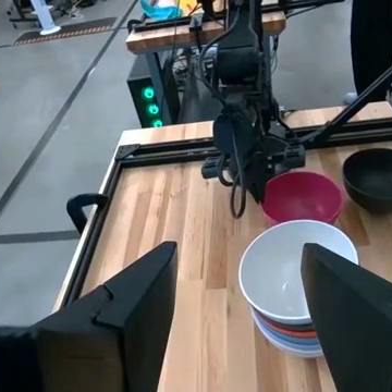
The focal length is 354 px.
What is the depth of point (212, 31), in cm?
169.1
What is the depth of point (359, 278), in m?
0.08
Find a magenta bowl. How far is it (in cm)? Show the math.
Location: (300, 198)
Edges: (263, 195), (343, 197)
Size in pixels = √((343 - 263)² + (197 - 195)²) = 80 px
Actual size ≈ 14.6 cm
Depth = focal length · actual size / size in pixels = 354 · 14.6 / 80 = 64.6 cm
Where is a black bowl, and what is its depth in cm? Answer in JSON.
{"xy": [385, 179], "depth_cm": 71.2}
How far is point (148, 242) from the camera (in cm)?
73.0
